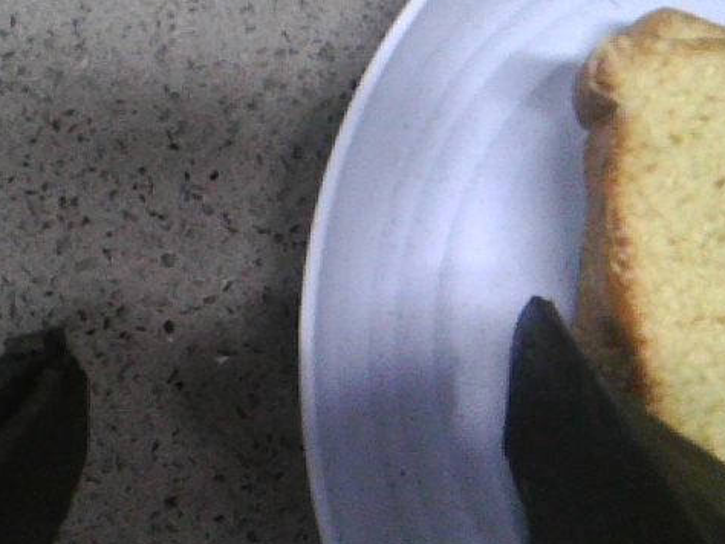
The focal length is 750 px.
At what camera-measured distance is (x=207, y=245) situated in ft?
0.497

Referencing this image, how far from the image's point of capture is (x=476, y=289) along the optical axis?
6.27 inches

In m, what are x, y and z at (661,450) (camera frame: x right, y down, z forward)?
(0.031, 0.019, 0.083)

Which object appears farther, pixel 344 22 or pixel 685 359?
pixel 344 22

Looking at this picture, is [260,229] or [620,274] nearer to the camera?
[620,274]

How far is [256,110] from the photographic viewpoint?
6.18 inches

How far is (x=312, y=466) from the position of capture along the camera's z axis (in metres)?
0.129

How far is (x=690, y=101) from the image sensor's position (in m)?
0.136

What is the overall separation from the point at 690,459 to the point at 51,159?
0.401ft

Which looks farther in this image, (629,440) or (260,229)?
(260,229)

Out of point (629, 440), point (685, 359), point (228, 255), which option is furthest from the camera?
point (228, 255)

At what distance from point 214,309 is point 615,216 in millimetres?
78

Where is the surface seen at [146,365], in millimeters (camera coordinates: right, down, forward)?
(-42, 18, 146)

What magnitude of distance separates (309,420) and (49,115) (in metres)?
0.080

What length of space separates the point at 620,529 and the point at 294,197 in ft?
0.306

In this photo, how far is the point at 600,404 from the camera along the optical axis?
0.091m

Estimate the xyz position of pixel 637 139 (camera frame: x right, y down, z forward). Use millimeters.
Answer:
(48, -23, 135)

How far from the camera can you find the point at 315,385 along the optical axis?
5.10 inches

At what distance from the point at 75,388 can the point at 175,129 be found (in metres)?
0.070

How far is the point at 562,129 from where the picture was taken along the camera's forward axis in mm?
164

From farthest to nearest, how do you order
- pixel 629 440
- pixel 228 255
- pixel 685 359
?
pixel 228 255
pixel 685 359
pixel 629 440

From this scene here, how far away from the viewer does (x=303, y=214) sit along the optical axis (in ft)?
0.517

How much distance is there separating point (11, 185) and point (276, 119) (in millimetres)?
55
